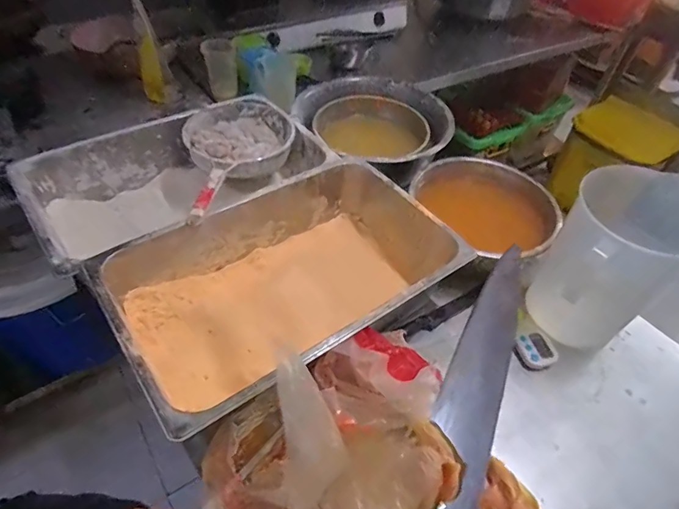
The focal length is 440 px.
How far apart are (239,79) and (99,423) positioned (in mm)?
1065

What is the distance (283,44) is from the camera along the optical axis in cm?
131.0

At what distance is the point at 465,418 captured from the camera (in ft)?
1.04

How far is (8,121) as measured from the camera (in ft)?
3.18

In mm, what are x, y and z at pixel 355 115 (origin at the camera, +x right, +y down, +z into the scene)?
(40, -361, 1135)

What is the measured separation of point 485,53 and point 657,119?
0.72 metres

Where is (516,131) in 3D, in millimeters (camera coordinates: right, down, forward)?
(756, -526, 1867)

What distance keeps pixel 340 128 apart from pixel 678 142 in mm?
1432

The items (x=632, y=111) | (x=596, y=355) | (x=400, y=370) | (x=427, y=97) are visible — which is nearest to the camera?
(x=400, y=370)

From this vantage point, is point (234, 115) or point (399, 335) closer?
point (399, 335)

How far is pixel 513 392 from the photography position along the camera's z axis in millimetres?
694

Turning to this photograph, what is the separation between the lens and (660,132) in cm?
170.0

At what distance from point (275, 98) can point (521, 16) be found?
1.07 metres

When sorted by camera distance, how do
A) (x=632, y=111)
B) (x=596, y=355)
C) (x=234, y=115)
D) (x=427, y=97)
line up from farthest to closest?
(x=632, y=111) > (x=427, y=97) > (x=234, y=115) > (x=596, y=355)

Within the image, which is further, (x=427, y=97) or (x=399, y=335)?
(x=427, y=97)

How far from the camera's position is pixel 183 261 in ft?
2.41

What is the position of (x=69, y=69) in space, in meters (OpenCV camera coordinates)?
(-0.671, -0.461, 1.086)

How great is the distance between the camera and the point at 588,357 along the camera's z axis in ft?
2.56

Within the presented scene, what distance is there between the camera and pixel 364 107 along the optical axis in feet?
3.71

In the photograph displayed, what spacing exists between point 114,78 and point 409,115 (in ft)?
2.55

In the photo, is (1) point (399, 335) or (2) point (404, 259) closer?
(1) point (399, 335)

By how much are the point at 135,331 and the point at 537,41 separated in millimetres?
1757

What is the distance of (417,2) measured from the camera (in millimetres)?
1804
